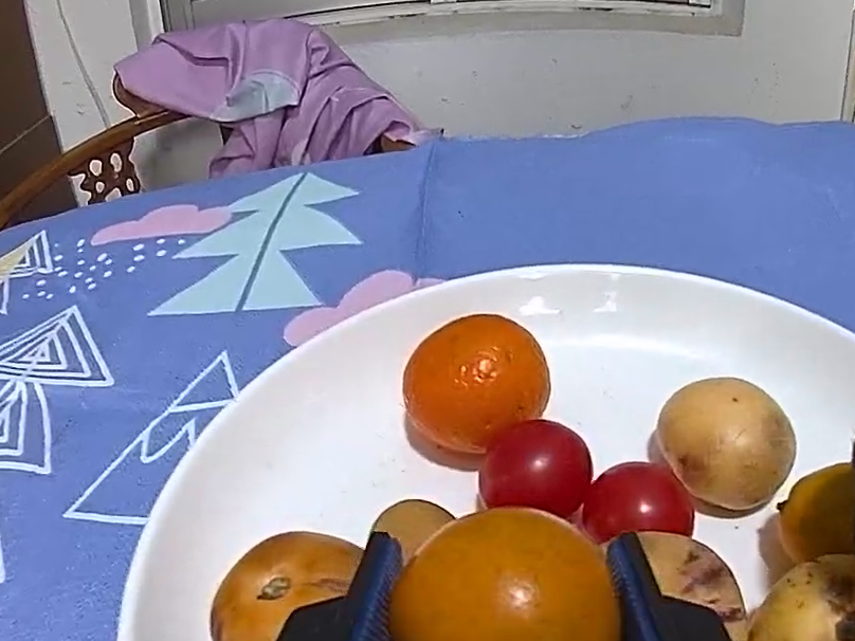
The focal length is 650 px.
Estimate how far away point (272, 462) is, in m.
0.193
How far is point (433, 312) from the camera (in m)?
0.234
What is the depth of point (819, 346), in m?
0.217
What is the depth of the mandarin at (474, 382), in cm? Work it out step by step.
True size ≈ 4.8 cm
Edges: (409, 431), (534, 338)
Size in the image = √((534 − 409)² + (431 − 338)²) = 156 px
Depth = focal length × true size / size in the image = 650 × 4.8 / 156 = 20.0 cm
